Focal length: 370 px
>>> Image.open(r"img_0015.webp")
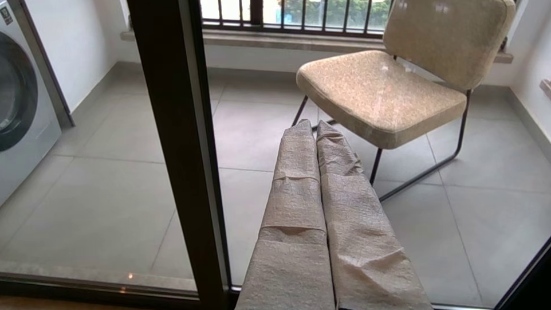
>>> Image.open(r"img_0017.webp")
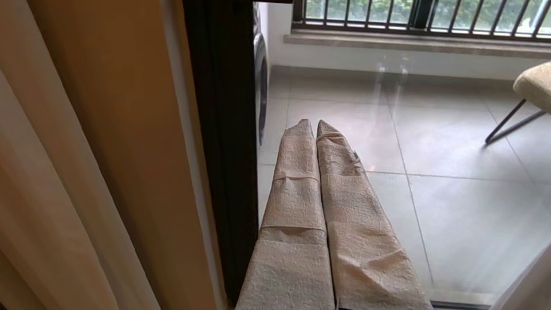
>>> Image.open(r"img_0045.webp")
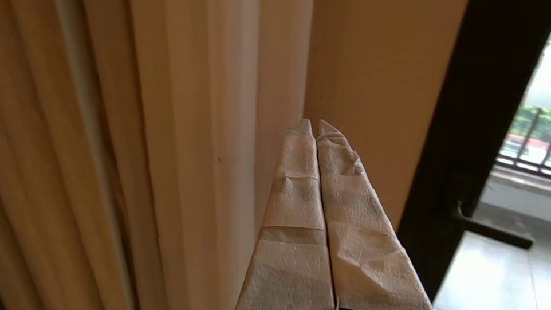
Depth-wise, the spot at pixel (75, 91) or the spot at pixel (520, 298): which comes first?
The spot at pixel (75, 91).

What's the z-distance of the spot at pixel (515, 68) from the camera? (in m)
0.48m.

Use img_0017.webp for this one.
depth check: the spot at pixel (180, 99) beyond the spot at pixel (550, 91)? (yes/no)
No.

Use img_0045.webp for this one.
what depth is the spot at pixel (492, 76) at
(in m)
0.50m.

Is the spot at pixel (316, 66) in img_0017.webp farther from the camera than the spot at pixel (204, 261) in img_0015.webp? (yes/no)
Yes.

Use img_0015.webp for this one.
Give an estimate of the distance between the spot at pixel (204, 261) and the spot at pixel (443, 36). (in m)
1.18m.

